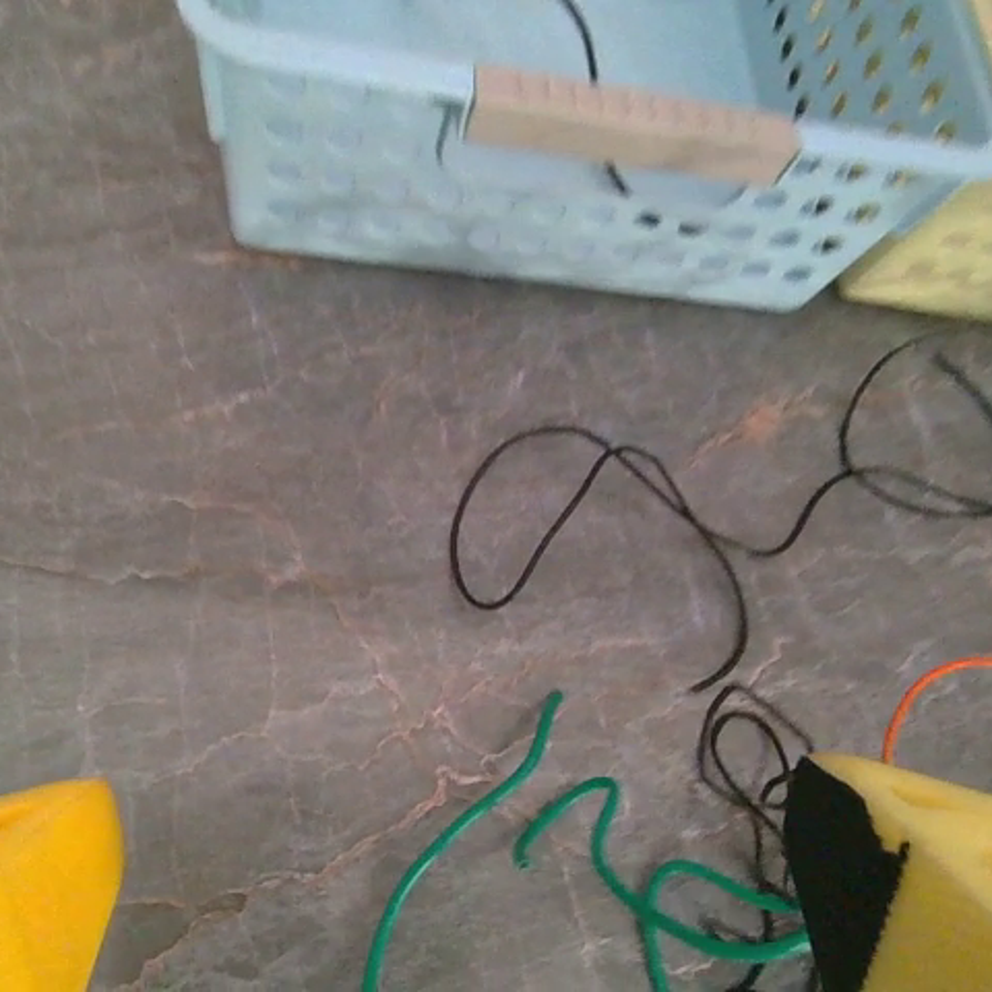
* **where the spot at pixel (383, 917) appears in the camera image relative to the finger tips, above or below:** Below.
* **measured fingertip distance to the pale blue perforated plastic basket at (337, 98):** 0.16 meters.
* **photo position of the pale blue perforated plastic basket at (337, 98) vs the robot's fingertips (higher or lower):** Higher.
